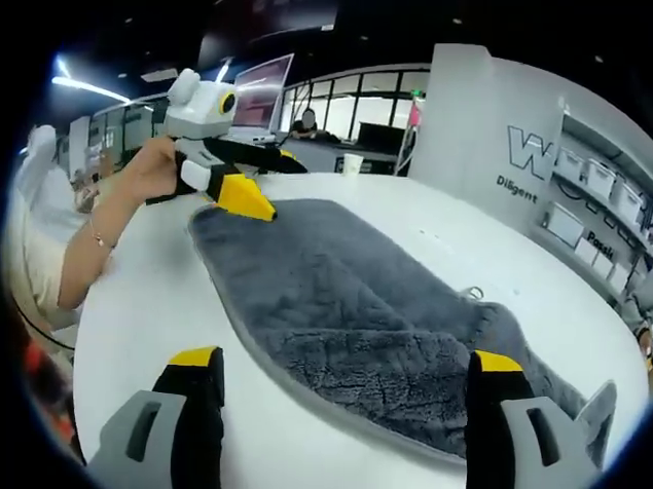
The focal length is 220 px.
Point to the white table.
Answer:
(142,337)

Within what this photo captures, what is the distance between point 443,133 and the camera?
2139 millimetres

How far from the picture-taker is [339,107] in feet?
14.050

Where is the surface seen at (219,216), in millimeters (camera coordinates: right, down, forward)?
(-186, -50, 344)

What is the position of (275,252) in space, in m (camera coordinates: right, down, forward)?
(-0.066, 0.010, 0.274)

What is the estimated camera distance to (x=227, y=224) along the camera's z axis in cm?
32.2

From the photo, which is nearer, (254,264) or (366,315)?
(366,315)

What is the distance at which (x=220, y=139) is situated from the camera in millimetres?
219

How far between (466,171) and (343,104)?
3.334 metres

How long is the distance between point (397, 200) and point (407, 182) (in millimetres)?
411

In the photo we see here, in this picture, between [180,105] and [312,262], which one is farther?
[312,262]

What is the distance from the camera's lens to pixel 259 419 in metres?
0.105

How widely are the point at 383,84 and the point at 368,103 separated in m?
0.515

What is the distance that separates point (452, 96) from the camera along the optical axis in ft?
6.107

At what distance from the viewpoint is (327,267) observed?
257 millimetres

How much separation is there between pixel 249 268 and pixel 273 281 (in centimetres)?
3.6

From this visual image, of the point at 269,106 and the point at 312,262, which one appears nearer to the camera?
the point at 312,262

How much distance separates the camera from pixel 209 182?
6.00 inches
